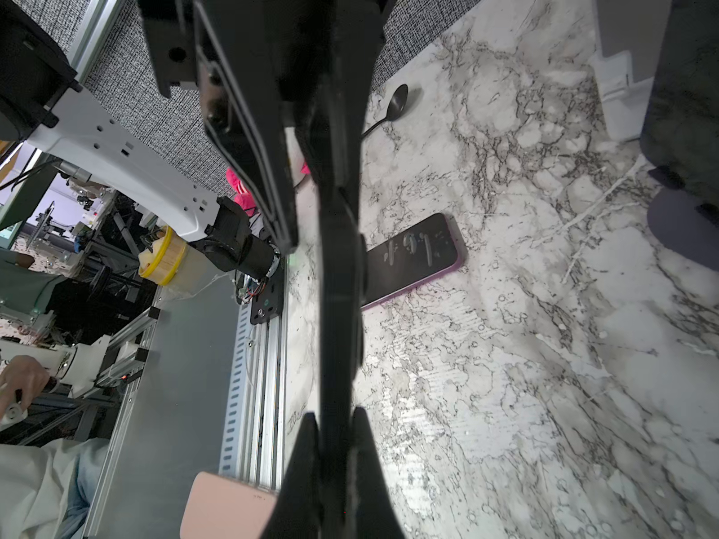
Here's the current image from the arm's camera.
Input: Give me the depth of the point at column 130, row 448. (Unit: centimeters) Answer in a sentence.
Output: The camera sees the point at column 130, row 448 at a depth of 58 centimeters.
Input: From the camera, how far is the point at column 670, row 503? (Unit: centimeters) Answer in a sentence.
Output: The camera's distance to the point at column 670, row 503 comes out to 20 centimeters.
Input: Which is closer to the camera if you compare the point at column 102, row 178 and the point at column 683, row 245? Answer in a sentence.
Output: From the camera's viewpoint, the closer of the point at column 102, row 178 and the point at column 683, row 245 is the point at column 683, row 245.
Input: What's the range from the camera to the point at column 163, row 367? (Unit: centimeters) Answer in a sentence.
Output: The point at column 163, row 367 is at a depth of 63 centimeters.
Input: Tell me how far into the scene the point at column 664, row 443 sits, measured from the camera. (Unit: centimeters) Answer in a sentence.
Output: The point at column 664, row 443 appears at a camera distance of 21 centimeters.
